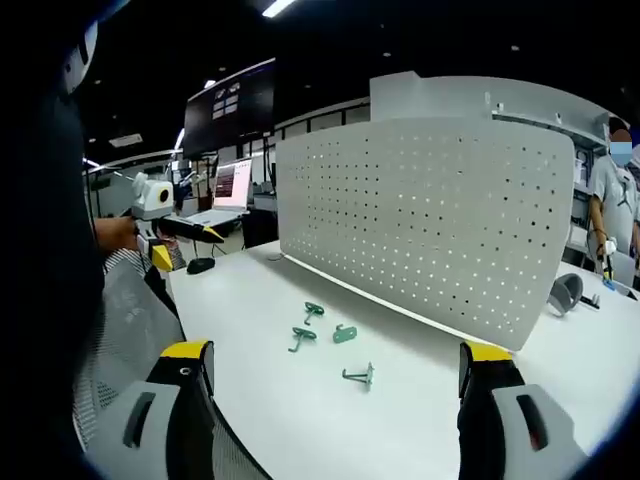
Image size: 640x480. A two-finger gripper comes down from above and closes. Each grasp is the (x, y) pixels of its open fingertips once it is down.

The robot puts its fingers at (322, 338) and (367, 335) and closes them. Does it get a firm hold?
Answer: Yes

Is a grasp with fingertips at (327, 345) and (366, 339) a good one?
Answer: No

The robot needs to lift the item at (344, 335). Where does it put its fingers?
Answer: [[325, 342], [363, 332]]

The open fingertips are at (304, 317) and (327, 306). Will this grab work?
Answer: Yes

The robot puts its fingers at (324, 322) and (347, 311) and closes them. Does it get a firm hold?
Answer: No

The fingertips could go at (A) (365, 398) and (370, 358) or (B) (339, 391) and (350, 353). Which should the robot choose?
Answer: A

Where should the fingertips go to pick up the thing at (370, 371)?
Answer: [[359, 376], [380, 378]]

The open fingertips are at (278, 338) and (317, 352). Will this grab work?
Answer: No

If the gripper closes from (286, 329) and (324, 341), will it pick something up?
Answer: Yes

